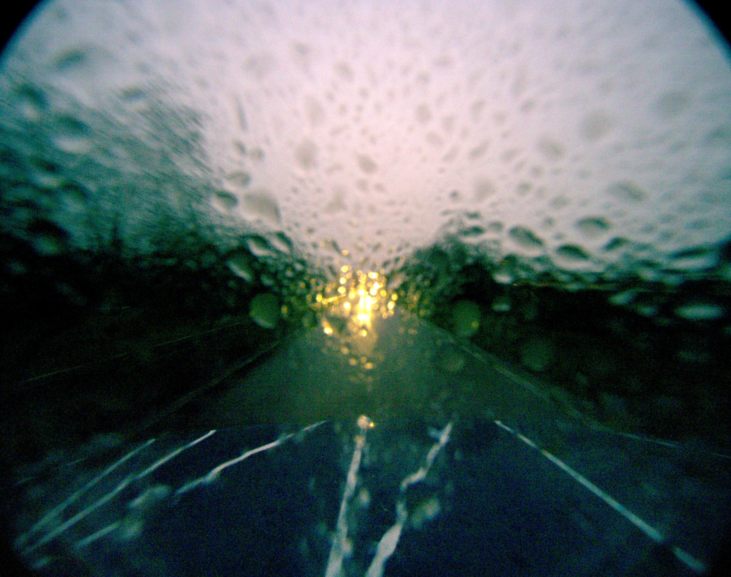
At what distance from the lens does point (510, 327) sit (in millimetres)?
9995

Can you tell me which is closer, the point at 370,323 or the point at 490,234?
the point at 370,323

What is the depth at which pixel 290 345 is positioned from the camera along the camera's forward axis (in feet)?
25.9

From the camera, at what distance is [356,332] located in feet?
32.0

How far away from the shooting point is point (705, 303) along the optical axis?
7.08m

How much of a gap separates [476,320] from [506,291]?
7.79 metres

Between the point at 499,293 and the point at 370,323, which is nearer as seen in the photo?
the point at 370,323

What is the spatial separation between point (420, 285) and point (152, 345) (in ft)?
129

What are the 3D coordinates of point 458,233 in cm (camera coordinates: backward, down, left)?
(-2011, -452, -717)

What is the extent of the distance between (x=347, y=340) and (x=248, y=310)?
24748 mm

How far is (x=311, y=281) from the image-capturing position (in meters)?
64.4

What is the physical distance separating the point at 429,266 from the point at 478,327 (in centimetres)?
2139

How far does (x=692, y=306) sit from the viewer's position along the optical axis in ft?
23.5

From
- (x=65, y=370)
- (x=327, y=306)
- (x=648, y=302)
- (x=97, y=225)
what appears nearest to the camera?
(x=65, y=370)

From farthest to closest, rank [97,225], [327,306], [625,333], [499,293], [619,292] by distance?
[97,225] > [327,306] > [499,293] > [619,292] > [625,333]

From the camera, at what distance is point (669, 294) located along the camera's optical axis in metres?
8.24

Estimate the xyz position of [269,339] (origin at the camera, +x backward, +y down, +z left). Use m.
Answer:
(-8.53, 1.58, 3.24)

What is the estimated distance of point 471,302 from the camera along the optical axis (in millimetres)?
16112

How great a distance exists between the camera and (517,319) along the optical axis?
12.4m

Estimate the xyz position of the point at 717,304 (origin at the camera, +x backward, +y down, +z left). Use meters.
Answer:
(-6.79, 0.36, -9.27)

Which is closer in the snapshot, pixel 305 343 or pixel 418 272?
pixel 305 343

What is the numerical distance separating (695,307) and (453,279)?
50.5 feet

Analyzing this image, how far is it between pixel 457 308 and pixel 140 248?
22512 mm
